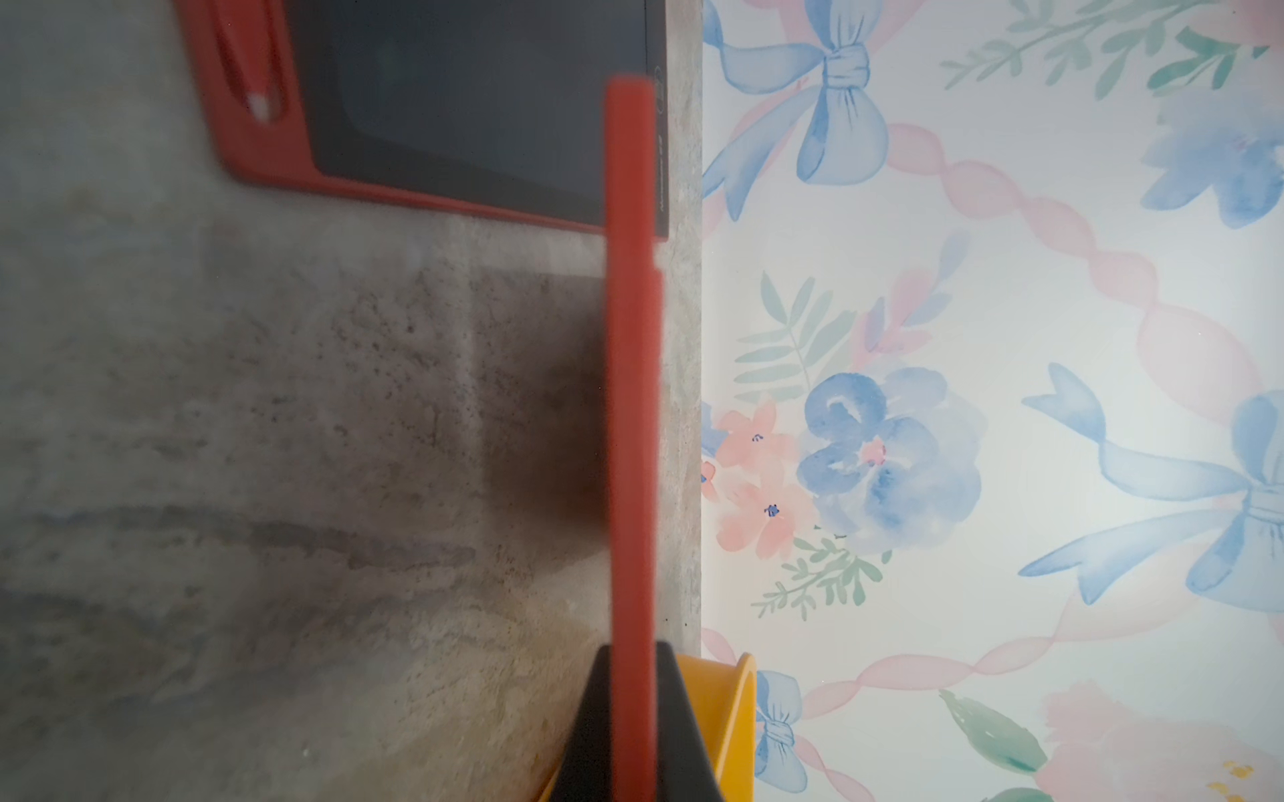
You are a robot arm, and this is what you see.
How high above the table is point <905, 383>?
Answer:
14.7 cm
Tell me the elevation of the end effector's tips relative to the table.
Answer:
6.7 cm
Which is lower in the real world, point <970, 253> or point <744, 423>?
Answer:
point <744, 423>
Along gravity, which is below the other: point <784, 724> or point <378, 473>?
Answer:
point <378, 473>
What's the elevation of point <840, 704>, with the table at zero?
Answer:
12.2 cm
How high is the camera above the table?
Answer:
10.3 cm
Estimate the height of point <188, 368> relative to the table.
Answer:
0.0 cm
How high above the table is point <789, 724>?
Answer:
7.8 cm
